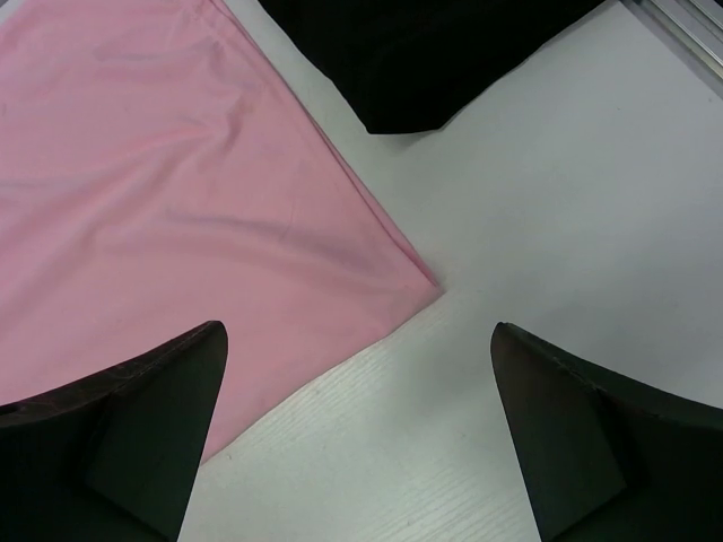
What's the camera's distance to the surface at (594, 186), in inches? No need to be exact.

11 inches, roughly.

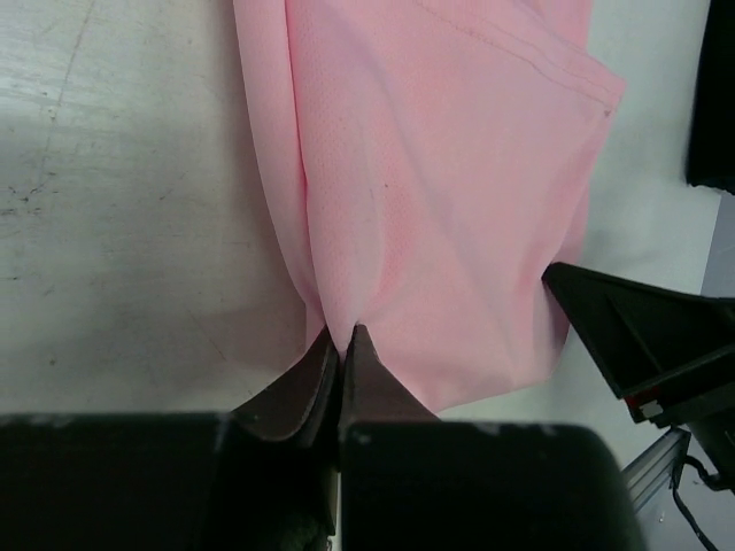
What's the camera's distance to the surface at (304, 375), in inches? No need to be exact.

4 inches, roughly.

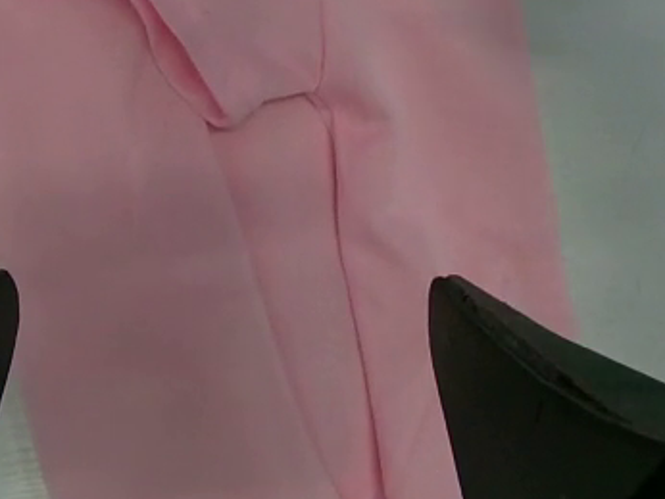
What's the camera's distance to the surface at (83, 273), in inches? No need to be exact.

10 inches, roughly.

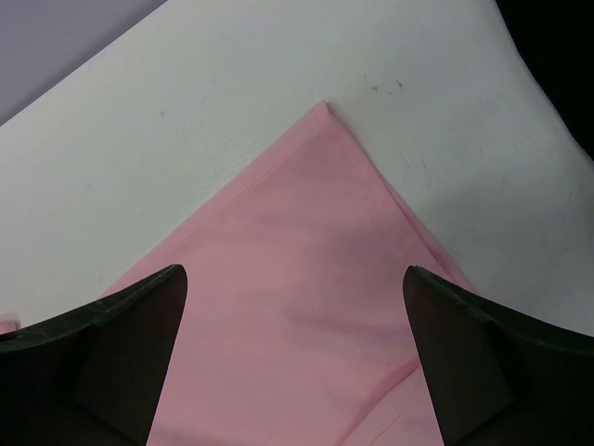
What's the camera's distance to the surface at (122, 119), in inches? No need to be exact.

13 inches, roughly.

